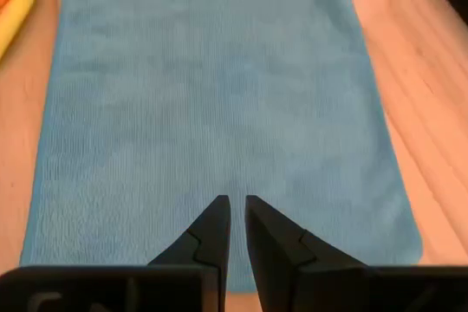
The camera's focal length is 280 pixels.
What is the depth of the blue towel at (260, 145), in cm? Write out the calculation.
Physical span ~ 29.5 cm
Edges: (39, 145), (390, 145)
Span in pixels = 390 - 39 = 351 px
Distance from the camera = focal length * physical span / span in pixels = 280 * 29.5 / 351 = 23.5 cm
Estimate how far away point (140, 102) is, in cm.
24.5
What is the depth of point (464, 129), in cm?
25.0
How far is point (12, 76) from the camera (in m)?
0.247
